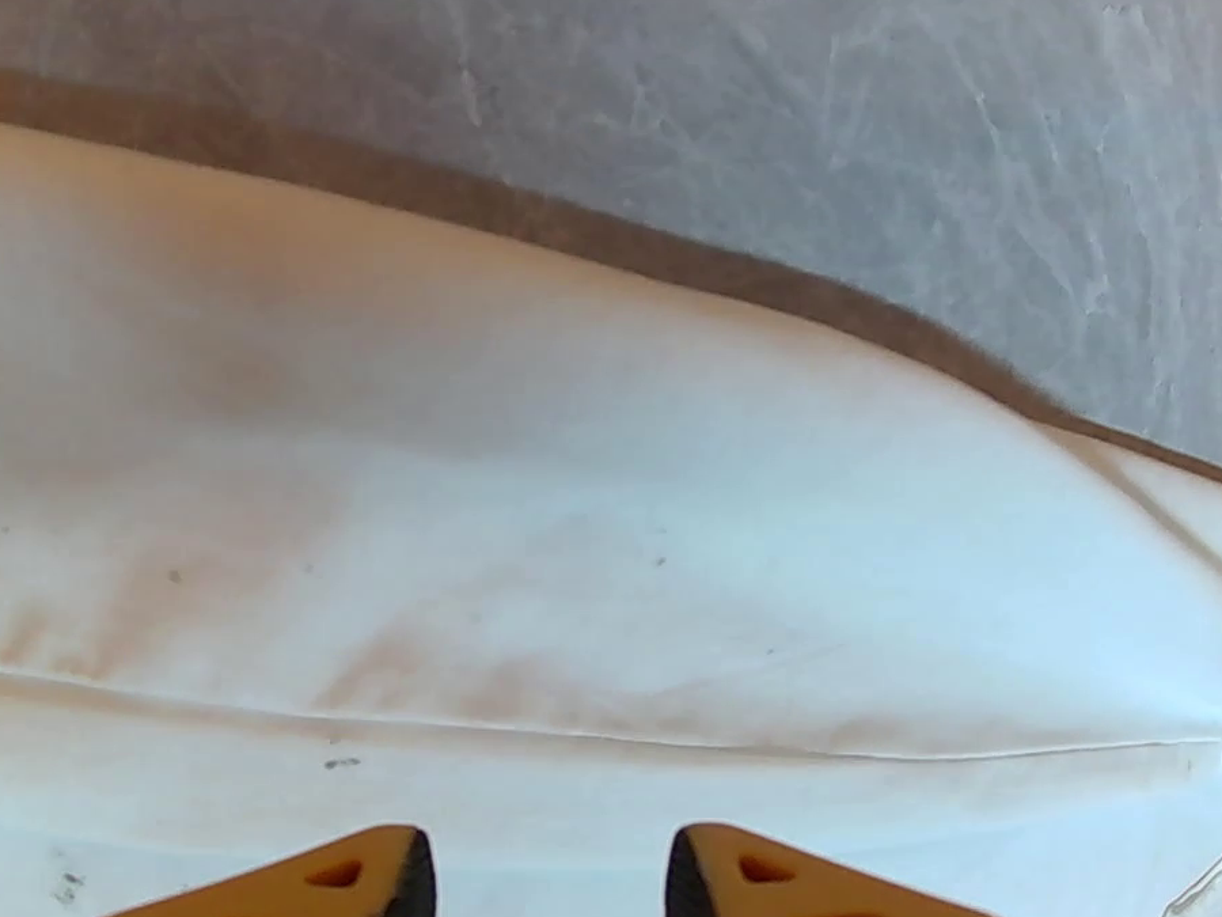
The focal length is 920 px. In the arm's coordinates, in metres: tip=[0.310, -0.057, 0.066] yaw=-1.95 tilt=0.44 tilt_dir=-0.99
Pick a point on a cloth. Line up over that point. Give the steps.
Cloth: pixel (257, 523)
Where the gripper would land: (386, 622)
Offset right in the image ≈ -0.020 m
Offset up in the image ≈ 0.018 m
Image right, in the arm's axes = (cos(yaw), sin(yaw)) = (cos(-1.95), sin(-1.95)) = (-0.370, -0.929)
Image up, in the arm's axes = (-sin(yaw), cos(yaw)) = (0.929, -0.370)
Move = offset right · image right + offset up · image up = -0.020 · (-0.370, -0.929) + 0.018 · (0.929, -0.370) = (0.024, 0.012) m
New position = tip + move = (0.310, -0.057) + (0.024, 0.012) = (0.334, -0.045) m
Length of the move = √(0.024² + 0.012²) = 0.027 m
Lined up already (within 0.02 m)? 0.027 ≥ 0.02, so no
